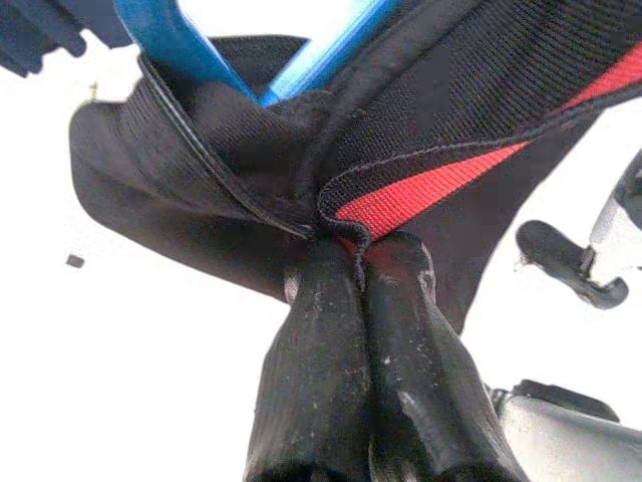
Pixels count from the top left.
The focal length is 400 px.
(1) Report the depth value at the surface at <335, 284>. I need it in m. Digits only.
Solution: 0.070
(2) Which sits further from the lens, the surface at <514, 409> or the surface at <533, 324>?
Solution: surface at <533, 324>
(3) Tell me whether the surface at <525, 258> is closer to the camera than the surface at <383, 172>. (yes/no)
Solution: No.
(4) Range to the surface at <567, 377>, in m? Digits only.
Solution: 0.628
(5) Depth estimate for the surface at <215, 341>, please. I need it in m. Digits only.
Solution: 0.724
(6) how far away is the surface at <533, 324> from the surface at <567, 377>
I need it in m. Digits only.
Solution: 0.092
